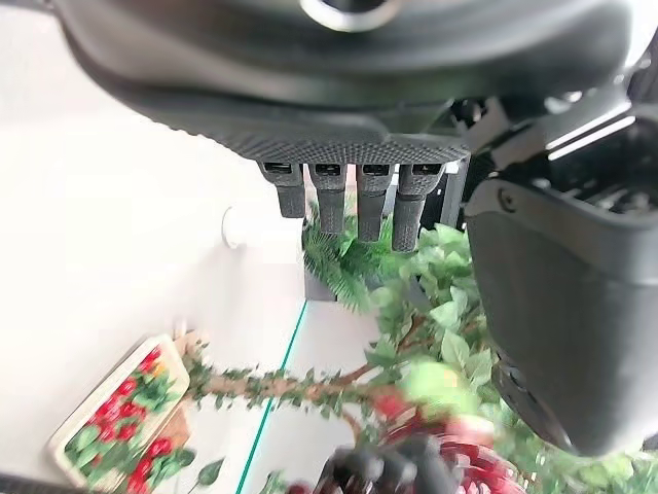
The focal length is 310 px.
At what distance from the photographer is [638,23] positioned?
0.146 feet

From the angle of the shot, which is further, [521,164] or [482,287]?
[482,287]

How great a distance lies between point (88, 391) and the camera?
94.4 cm

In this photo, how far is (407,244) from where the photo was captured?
160mm

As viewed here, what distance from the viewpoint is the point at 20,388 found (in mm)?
751

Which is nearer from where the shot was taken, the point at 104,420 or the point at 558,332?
the point at 558,332

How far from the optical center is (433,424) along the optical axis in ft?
0.913

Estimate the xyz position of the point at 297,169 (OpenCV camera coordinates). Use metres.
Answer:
(-0.018, -0.033, 0.119)

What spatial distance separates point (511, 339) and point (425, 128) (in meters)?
0.060

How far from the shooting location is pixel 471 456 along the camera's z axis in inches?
9.39

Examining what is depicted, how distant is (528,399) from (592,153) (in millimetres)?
68

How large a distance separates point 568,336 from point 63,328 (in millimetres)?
1151

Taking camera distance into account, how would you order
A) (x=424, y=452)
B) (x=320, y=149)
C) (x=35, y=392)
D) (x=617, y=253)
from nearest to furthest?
(x=617, y=253) → (x=320, y=149) → (x=424, y=452) → (x=35, y=392)

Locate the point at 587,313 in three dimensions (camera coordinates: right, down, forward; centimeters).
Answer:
(4.8, 1.1, 6.3)

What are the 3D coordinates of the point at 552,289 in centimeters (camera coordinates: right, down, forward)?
(4.4, 0.7, 6.7)

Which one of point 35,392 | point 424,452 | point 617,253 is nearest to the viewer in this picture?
point 617,253

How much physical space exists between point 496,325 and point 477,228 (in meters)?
0.029

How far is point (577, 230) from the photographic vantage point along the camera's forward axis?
2.25 inches

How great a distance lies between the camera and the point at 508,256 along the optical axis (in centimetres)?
7.4

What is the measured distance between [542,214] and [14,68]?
1.068m

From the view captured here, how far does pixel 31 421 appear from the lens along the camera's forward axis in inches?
30.73

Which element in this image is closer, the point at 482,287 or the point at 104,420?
the point at 482,287

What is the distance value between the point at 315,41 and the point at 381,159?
3.7 cm
